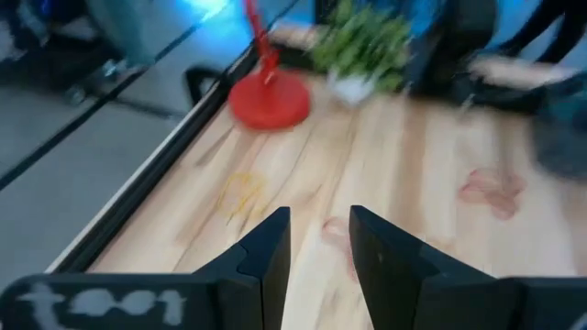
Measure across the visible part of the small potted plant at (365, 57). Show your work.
Actual size ≈ 14.0 cm
Edges: (318, 41), (401, 70)
Apparent size = √((401 − 318)² + (70 − 41)²) = 88 px
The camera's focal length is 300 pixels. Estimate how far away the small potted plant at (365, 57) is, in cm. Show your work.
Depth = focal length × actual size / apparent size = 300 × 14.0 / 88 = 47.7 cm
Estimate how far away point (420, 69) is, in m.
0.551
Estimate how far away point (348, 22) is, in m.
0.436
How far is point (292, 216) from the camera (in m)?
0.396
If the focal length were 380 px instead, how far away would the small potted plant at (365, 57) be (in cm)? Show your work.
Depth = focal length × actual size / apparent size = 380 × 14.0 / 88 = 60.5 cm
